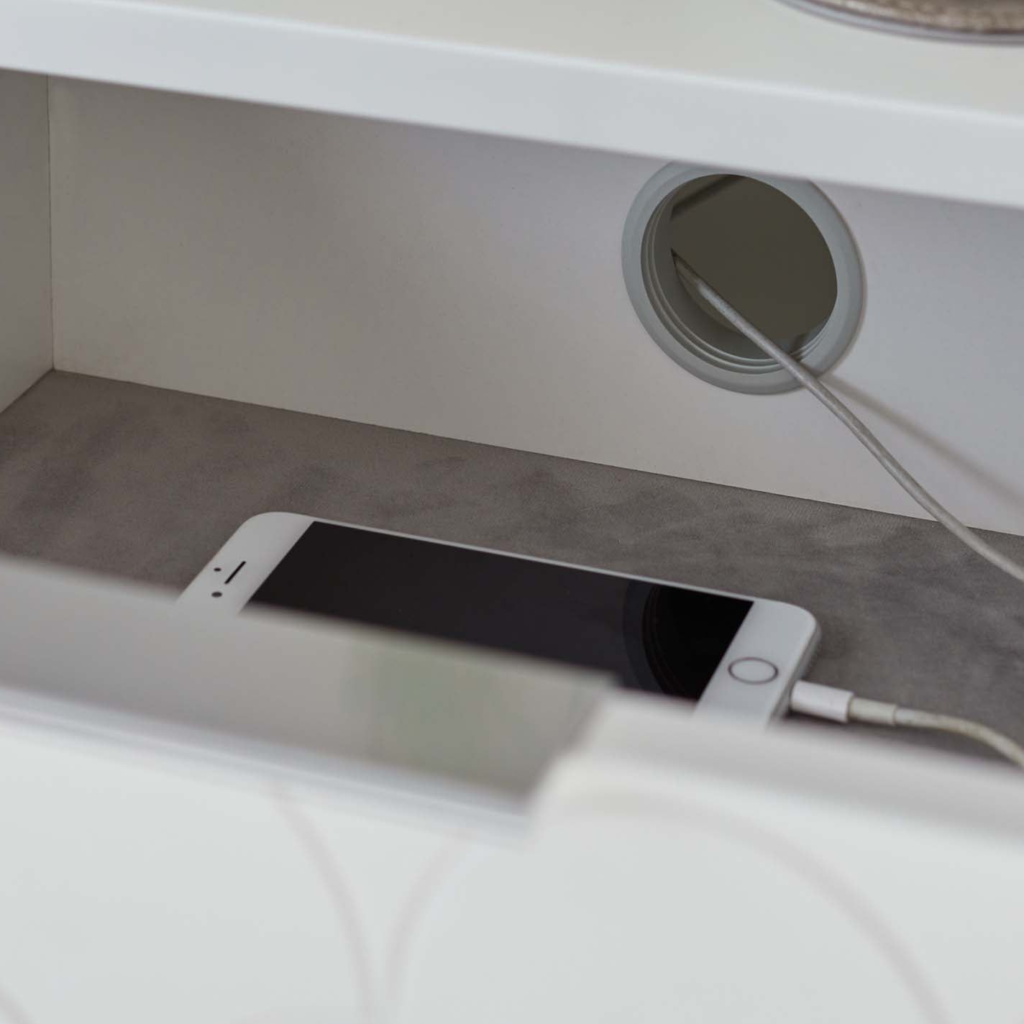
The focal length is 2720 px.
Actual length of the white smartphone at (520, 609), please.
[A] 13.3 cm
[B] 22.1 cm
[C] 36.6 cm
A
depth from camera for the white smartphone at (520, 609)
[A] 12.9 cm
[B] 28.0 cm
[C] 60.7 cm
C
